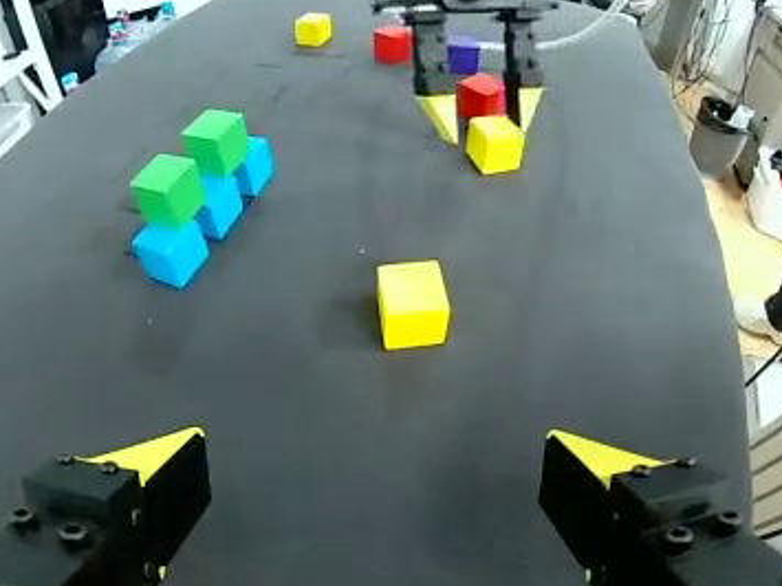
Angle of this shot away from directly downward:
37 deg
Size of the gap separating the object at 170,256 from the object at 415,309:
10.5 cm
